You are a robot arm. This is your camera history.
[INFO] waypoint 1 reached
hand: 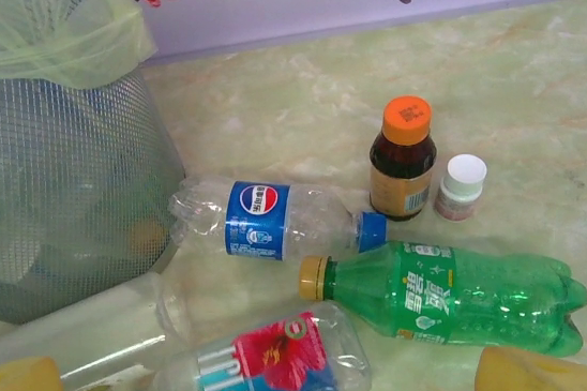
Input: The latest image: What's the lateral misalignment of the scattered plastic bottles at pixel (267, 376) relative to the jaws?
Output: right: 0.3 cm
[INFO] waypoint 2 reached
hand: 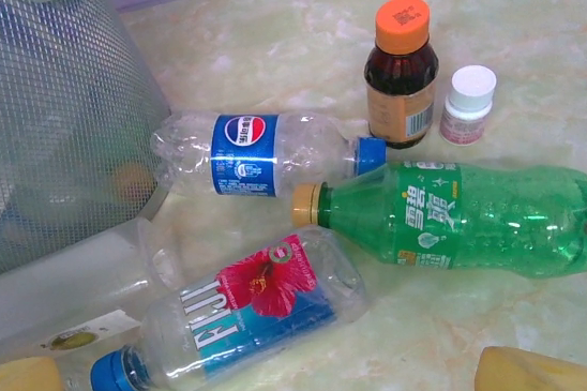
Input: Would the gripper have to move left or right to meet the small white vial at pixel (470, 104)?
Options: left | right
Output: right
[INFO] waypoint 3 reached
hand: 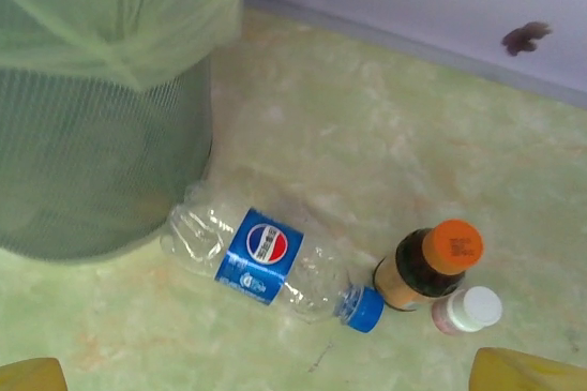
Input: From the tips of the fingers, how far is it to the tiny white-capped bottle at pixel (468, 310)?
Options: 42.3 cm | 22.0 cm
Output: 22.0 cm
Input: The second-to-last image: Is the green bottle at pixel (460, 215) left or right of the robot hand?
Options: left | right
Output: right
